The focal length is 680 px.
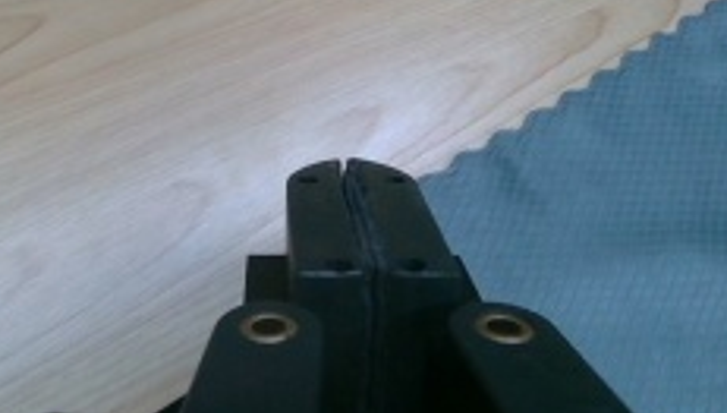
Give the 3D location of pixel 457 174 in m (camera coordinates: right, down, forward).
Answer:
(0.024, -0.008, 0.180)

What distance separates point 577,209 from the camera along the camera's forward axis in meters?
0.184

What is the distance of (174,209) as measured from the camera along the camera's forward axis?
158 millimetres

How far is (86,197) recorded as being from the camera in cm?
15.4

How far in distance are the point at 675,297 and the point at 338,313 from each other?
0.124m

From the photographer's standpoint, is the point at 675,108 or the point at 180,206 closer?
the point at 180,206

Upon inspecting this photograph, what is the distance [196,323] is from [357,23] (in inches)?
3.76

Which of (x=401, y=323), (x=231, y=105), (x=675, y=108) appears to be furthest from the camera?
(x=675, y=108)

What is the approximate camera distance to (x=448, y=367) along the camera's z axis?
0.077 m

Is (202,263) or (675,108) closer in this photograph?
(202,263)

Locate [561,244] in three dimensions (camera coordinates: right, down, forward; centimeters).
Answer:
(4.9, 0.9, 17.9)

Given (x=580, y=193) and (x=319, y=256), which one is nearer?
(x=319, y=256)

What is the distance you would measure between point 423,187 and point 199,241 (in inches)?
2.28

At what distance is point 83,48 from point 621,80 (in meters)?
0.151

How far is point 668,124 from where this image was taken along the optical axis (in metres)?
0.203

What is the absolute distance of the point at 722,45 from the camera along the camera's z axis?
220 millimetres

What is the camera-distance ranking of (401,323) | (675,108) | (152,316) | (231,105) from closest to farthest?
1. (401,323)
2. (152,316)
3. (231,105)
4. (675,108)

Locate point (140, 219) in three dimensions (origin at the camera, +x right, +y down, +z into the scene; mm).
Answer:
(-53, 3, 155)

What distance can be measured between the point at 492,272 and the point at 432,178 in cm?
2.8

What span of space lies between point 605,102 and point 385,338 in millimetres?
141

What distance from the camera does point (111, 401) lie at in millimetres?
138

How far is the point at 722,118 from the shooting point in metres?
0.209

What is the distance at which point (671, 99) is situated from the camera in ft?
0.680
